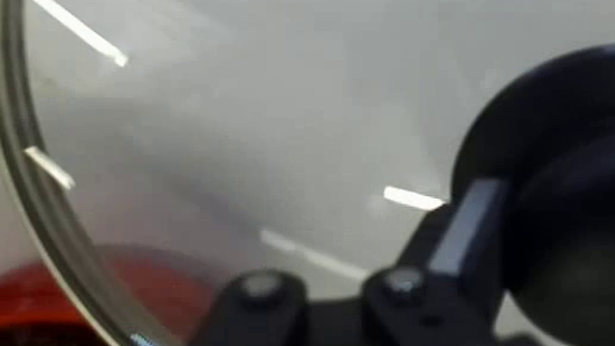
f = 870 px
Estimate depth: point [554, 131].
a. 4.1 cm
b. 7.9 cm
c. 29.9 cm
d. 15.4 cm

d.

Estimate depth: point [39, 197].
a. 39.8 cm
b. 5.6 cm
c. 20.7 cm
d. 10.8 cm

c.

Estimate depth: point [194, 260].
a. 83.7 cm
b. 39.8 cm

b.

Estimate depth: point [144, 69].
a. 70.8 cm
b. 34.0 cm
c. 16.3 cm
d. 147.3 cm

b.

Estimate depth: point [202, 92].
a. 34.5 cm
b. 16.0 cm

a.

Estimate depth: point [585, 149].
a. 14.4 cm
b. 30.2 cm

a.

